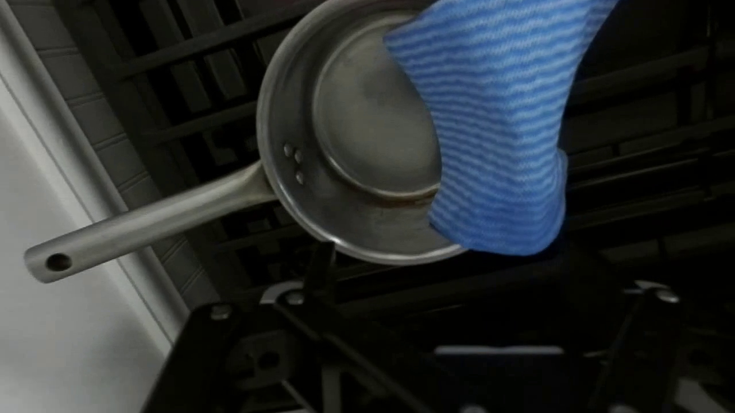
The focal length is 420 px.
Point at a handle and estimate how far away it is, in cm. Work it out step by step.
Pixel: (152, 220)
Opposite edges: (29, 271), (266, 180)
Apparent span = √((266 - 29)² + (271 - 180)²) = 254 px
Actual span ≈ 14.7 cm
Distance from the camera = focal length · actual span / apparent span = 420 · 14.7 / 254 = 24.3 cm
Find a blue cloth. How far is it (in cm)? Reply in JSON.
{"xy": [499, 132], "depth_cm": 20.5}
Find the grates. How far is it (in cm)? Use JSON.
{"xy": [201, 121], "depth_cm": 31.1}
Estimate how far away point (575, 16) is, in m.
0.181
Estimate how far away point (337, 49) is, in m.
0.281
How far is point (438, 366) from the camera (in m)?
0.080
